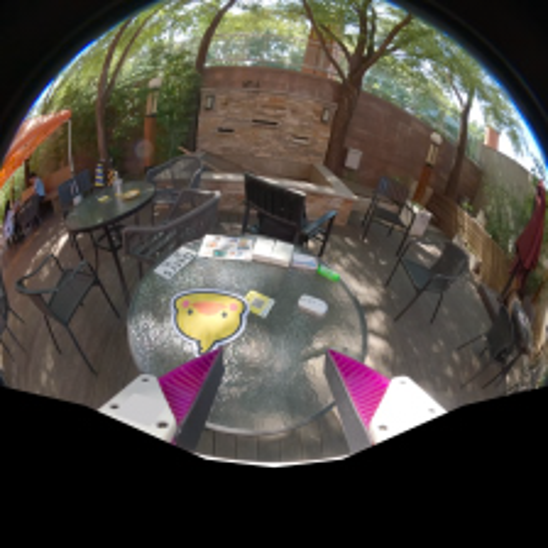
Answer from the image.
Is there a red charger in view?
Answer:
No.
Locate a brick wall and estimate the distance from the camera (meters). Not visible? Then just say missing.
Answer:
x=270, y=111, 3.2 metres
Give me the depth of the surface at x=174, y=355. Report lengths in meters. Roughly is fine. Use a full sentence.
Answer:
The camera depth at the surface at x=174, y=355 is 0.5 metres.
